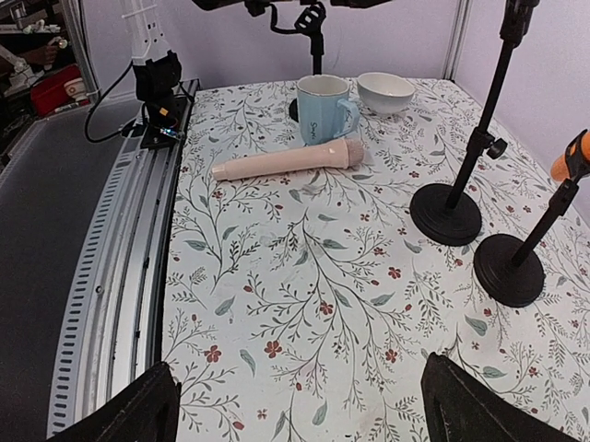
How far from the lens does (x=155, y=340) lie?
1.005ft

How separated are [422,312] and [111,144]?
2.073 feet

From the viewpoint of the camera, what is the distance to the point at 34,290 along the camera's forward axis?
1.092ft

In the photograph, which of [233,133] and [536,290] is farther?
[233,133]

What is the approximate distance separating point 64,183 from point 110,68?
38.0 cm

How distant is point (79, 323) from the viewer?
30.8 centimetres

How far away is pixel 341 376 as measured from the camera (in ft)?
0.928

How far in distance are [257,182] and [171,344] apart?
0.266 m

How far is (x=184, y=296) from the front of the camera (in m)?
0.342

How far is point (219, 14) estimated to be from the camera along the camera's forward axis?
25.05 inches

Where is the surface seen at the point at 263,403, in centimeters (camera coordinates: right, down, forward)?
(-3.2, 17.7, 26.4)

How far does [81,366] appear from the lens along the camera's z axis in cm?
27.3

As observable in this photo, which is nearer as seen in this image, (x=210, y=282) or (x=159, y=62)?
(x=210, y=282)

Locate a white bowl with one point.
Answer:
(385,90)

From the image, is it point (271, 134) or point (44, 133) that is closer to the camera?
point (271, 134)

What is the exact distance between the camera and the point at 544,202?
17.56 inches

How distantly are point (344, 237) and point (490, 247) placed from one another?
7.96 inches

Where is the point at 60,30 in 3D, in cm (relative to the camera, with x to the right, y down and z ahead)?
(-92.6, -73.9, 83.6)
